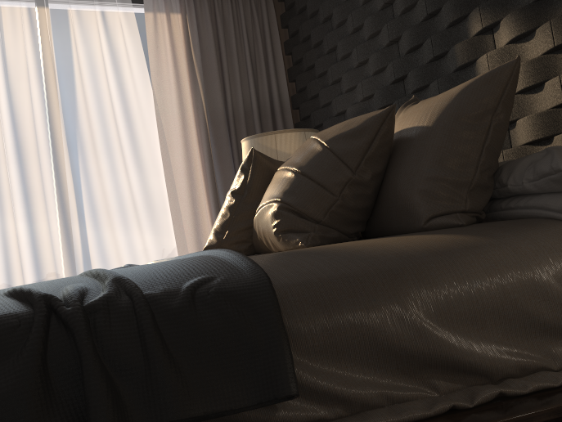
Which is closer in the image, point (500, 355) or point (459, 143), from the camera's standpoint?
point (500, 355)

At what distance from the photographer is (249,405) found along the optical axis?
1323 mm

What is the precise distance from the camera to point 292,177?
2.22 meters

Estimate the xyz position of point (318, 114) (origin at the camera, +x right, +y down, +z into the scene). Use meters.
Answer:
(0.25, -0.63, 4.67)

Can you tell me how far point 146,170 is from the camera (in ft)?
15.6

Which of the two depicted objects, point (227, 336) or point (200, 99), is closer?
point (227, 336)

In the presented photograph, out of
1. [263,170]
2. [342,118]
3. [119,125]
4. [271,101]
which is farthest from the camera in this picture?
[271,101]

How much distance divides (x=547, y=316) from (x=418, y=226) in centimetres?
53

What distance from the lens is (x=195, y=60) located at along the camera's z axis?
492 cm

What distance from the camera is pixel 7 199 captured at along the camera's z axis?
14.2 ft

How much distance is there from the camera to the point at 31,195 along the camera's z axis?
14.4 ft

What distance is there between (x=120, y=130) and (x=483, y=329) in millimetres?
3624

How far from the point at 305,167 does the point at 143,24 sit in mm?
20615

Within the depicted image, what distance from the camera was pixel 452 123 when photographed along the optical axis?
206 cm

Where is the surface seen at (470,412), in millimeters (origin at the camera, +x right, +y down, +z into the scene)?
(373, 396, 1413)

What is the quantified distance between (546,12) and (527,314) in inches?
54.9

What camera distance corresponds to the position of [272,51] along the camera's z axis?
17.0 ft

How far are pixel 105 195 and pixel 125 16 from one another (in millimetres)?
1214

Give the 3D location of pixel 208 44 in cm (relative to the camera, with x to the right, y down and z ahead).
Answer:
(-50, -116, 500)

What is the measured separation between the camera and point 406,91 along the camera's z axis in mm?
3579

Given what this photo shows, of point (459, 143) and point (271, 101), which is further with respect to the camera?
point (271, 101)

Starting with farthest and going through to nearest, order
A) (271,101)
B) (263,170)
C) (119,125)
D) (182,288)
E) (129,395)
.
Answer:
(271,101) > (119,125) > (263,170) > (182,288) > (129,395)

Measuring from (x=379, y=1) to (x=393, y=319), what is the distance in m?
2.57
